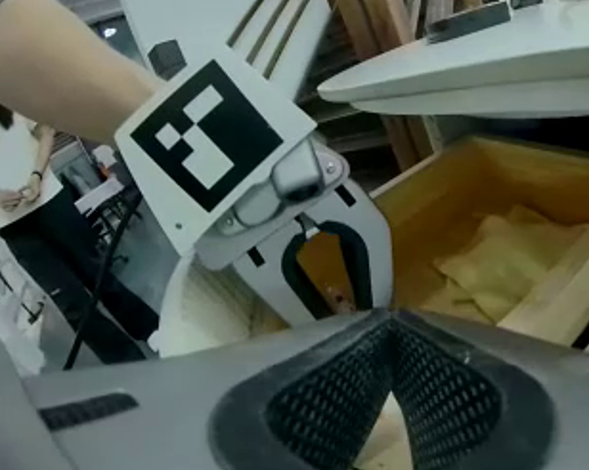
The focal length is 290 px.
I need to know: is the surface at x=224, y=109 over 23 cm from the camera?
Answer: no
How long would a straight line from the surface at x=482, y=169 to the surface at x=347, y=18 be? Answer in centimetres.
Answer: 73.5 cm
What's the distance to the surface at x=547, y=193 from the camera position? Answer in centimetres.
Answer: 23.3 cm
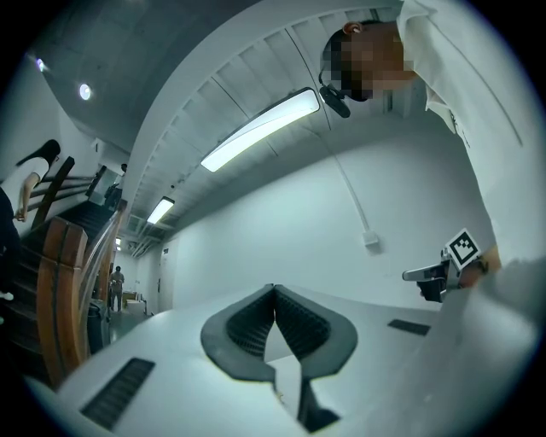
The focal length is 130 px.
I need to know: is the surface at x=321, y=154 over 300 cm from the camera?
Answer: no
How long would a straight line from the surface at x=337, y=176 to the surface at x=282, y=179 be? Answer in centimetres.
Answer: 58.6 cm
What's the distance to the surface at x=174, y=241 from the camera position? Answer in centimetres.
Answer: 255.7 cm
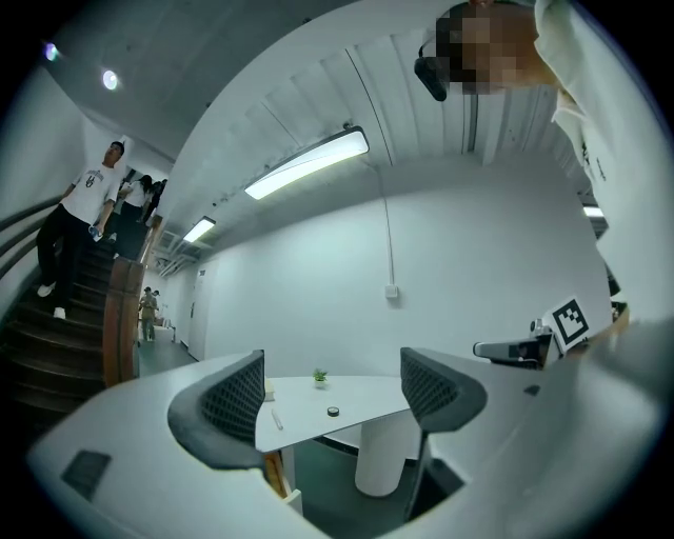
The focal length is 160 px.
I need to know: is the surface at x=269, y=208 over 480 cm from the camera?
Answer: no
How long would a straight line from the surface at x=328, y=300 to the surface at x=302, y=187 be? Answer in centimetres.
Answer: 140.3 cm
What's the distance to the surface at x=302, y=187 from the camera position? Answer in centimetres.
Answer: 181.0 cm
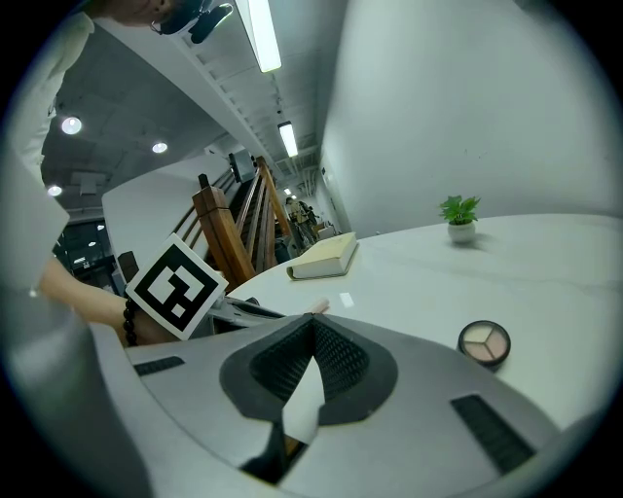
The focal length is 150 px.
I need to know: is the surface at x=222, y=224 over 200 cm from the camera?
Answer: no
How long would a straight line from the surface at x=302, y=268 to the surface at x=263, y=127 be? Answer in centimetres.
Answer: 283.7 cm
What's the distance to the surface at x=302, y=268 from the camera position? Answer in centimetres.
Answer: 38.8 cm
